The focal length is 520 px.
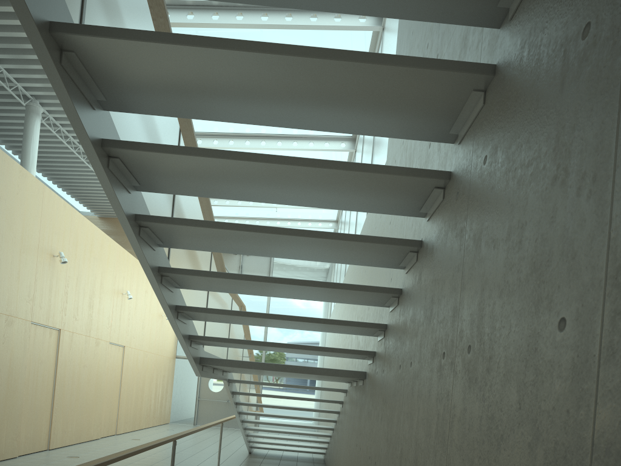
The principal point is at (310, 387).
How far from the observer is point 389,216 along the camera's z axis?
4.09 m

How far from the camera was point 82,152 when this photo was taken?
953 centimetres

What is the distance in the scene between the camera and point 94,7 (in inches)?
82.0

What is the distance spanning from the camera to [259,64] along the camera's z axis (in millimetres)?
1801

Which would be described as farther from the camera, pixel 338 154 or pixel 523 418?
pixel 338 154

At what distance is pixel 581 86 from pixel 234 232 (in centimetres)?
189

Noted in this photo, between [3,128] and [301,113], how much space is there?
29.2ft

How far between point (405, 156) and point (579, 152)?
2.64m

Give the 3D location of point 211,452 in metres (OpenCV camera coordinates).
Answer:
(-1.95, 1.29, 10.14)

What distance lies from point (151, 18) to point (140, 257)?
1243mm

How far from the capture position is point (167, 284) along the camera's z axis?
339cm

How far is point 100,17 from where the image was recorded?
215cm

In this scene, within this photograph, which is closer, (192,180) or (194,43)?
(194,43)

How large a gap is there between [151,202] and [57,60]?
1.20m

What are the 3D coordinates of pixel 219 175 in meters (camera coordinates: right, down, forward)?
(-0.42, -0.99, 2.40)

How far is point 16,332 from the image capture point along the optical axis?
7.33 metres

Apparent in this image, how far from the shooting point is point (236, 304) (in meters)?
6.25

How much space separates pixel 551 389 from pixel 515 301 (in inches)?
13.5

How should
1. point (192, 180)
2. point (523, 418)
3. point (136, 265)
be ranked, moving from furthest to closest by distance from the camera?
1. point (136, 265)
2. point (192, 180)
3. point (523, 418)

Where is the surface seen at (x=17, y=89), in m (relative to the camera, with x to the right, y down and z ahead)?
(-4.19, -4.25, 7.36)

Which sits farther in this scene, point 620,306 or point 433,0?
point 433,0

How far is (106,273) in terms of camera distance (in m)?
10.3

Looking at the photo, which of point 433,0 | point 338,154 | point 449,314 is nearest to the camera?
point 433,0
